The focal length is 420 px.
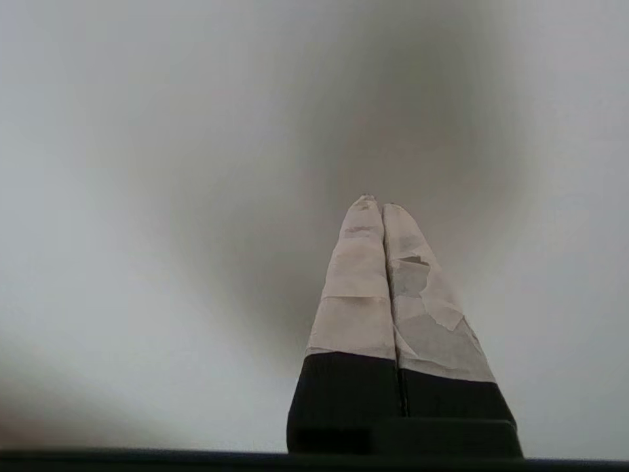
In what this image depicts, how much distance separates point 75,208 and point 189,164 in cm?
8.4

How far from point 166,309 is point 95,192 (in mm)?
99

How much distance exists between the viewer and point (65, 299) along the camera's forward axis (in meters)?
0.32

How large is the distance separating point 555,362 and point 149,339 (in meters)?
0.35

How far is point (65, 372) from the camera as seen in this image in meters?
0.37

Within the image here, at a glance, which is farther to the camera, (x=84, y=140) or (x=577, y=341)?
(x=577, y=341)

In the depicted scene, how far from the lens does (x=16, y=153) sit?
0.27 meters

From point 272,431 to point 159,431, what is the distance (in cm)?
11.9

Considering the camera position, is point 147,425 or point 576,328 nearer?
point 576,328

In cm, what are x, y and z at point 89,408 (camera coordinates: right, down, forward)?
(-21.9, 16.9, 41.9)

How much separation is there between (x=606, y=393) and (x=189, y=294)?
0.40 m

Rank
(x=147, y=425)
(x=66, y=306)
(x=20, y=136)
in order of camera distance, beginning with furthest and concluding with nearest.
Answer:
(x=147, y=425) > (x=66, y=306) > (x=20, y=136)

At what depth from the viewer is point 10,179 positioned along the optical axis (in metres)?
0.28

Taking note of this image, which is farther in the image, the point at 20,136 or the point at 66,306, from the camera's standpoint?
the point at 66,306

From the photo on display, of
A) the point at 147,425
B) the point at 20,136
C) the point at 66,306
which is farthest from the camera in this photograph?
the point at 147,425

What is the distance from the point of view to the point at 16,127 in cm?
26.1

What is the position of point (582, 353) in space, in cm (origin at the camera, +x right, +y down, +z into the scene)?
(24.0, 10.6, 35.9)

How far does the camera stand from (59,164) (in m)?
0.27

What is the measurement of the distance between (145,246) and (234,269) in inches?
2.51

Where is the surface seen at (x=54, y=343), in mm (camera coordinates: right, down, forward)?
(-212, 88, 352)

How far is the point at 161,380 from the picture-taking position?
366mm

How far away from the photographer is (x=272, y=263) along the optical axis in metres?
0.30

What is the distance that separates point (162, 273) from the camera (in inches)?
12.24
